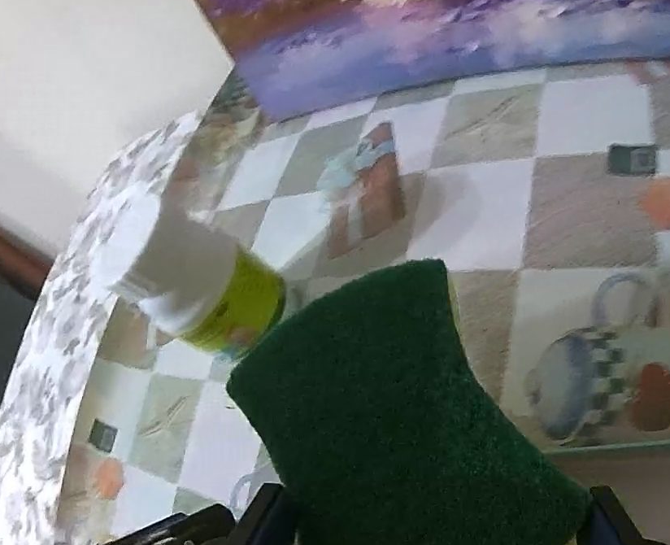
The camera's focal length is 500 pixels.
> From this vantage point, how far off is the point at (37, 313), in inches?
22.4 inches.
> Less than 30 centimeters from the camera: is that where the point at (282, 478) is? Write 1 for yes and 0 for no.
1
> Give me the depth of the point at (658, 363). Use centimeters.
15.6 centimeters.
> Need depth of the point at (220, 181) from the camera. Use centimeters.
40.7 centimeters.
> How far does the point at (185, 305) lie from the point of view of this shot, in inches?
9.0 inches.
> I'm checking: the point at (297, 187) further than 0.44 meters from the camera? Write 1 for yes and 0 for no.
0
